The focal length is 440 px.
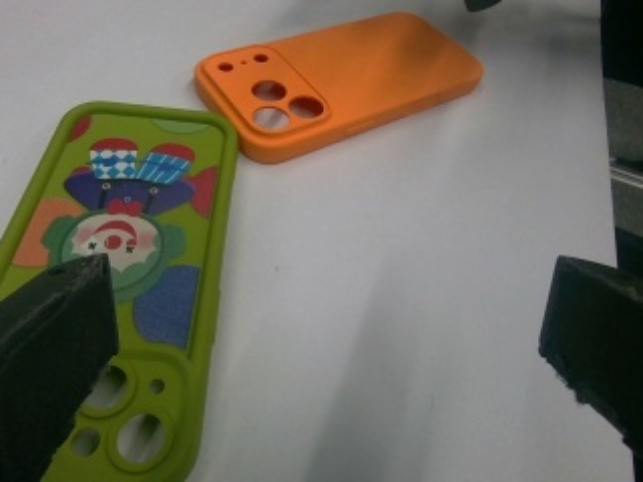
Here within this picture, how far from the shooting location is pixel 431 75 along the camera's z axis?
0.238m

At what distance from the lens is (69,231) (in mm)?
147

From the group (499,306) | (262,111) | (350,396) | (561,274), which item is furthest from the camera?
(262,111)

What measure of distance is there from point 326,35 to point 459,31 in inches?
4.10

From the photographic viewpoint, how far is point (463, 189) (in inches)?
8.16

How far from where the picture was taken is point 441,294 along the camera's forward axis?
0.562ft

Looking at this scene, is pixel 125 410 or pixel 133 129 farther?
pixel 133 129

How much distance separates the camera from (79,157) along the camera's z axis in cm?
16.7

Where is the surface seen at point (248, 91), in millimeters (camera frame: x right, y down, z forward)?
(-35, -71, 205)

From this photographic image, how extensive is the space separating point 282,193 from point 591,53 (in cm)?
25.3

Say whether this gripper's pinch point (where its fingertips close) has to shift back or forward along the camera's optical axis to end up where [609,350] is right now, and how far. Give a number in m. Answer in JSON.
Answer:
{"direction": "back", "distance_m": 0.038}

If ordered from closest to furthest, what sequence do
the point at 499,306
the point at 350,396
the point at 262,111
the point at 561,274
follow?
the point at 561,274 → the point at 350,396 → the point at 499,306 → the point at 262,111

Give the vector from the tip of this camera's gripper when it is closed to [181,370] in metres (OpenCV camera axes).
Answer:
(-0.042, 0.030, 0.010)

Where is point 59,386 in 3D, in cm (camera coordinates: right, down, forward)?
(-4.1, 2.3, 6.5)

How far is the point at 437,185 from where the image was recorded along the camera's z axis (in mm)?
206

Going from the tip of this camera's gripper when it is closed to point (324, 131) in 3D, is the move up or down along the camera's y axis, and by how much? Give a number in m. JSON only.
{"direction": "up", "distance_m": 0.057}

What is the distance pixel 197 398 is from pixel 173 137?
0.111 m

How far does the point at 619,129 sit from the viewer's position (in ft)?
4.845

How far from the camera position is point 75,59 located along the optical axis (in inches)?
8.75

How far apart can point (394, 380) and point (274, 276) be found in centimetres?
5.6

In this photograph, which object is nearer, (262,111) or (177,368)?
(177,368)

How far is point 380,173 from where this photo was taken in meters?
0.205

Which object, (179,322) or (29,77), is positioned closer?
(179,322)

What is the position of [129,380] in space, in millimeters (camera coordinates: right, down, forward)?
(-55, 40, 120)

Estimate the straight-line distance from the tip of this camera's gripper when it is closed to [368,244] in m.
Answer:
0.069

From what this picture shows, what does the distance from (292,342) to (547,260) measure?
4.57 inches

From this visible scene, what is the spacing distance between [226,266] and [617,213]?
4.463 feet
